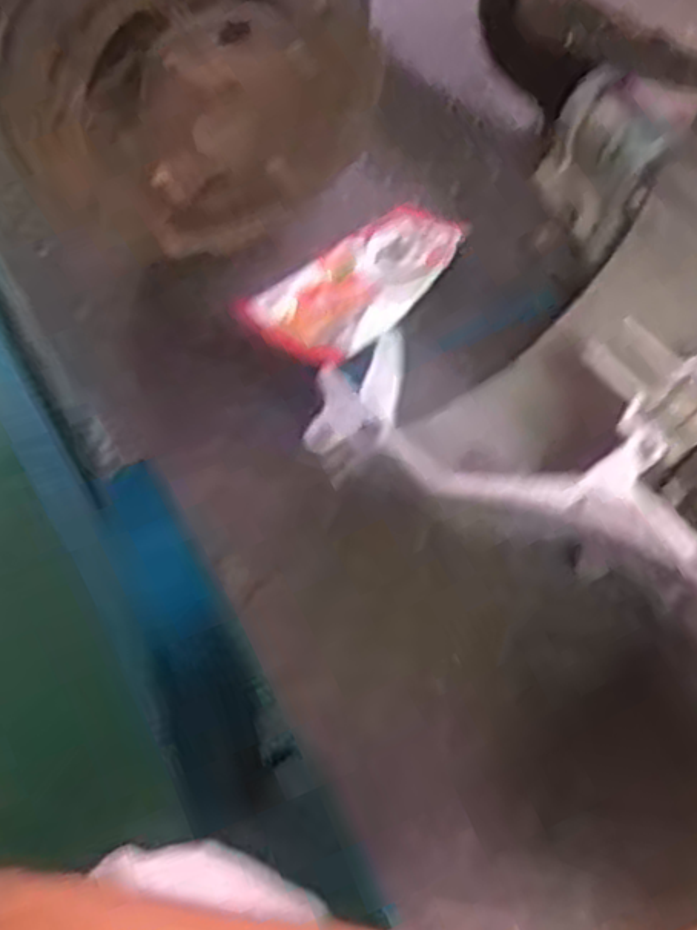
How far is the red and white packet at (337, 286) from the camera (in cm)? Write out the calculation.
Edge pixels: (269, 345), (464, 227)
True size ≈ 16.5 cm
Size in the image = √((464 - 269)² + (345 - 227)²) = 228 px
Focal length ≈ 1100 px
Depth = focal length · true size / size in the image = 1100 · 16.5 / 228 = 79.6 cm
